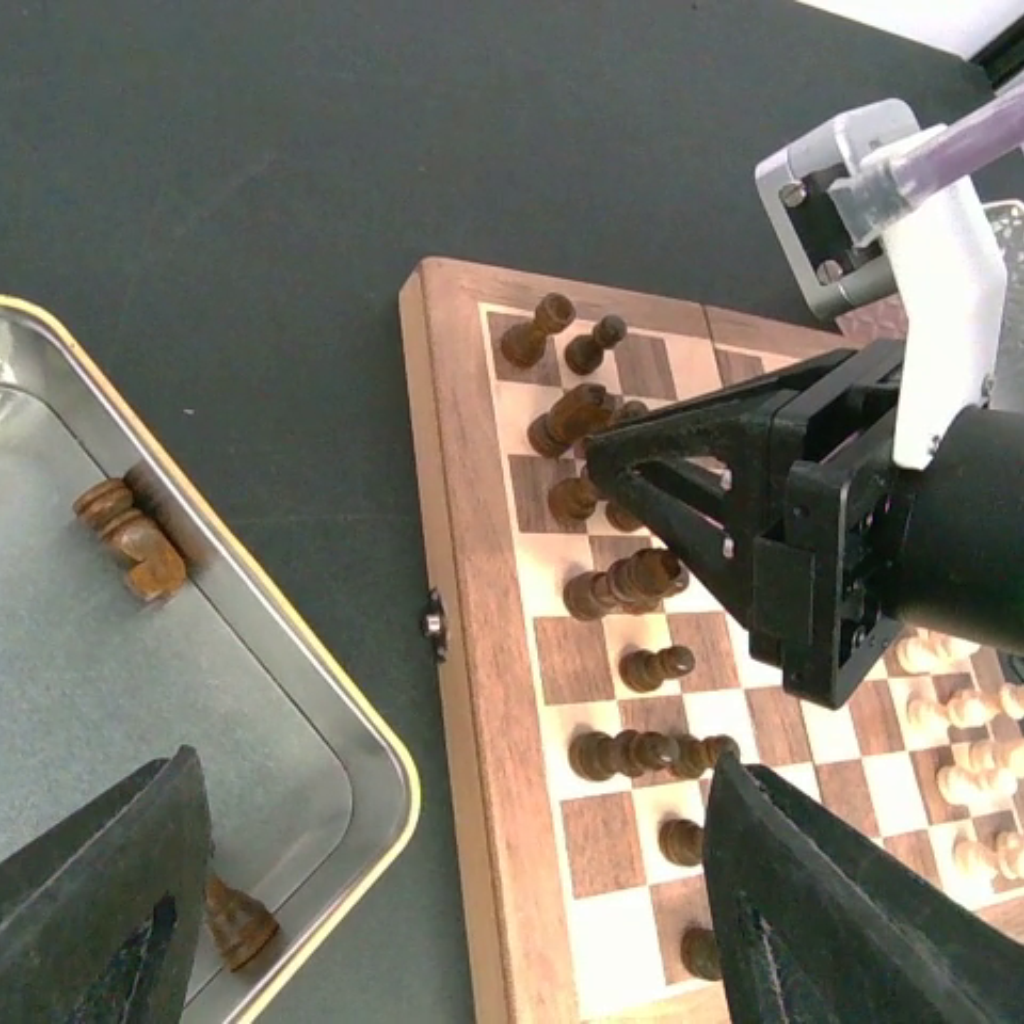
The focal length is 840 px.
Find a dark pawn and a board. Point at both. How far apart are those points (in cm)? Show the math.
Dark pawn: pixel (587, 350), depth ~ 33.0 cm
Board: pixel (577, 905), depth ~ 26.3 cm
Offset in the image plane ~ 18.8 cm
Depth offset = 33.0 - 26.3 = 6.7 cm
Straight-line distance = sqrt(offset in the image plane**2 + depth offset**2) = sqrt(18.8**2 + 6.7**2) = 20.0 cm
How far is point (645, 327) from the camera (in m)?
0.36
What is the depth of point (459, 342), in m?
0.32
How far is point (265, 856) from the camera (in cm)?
25.0
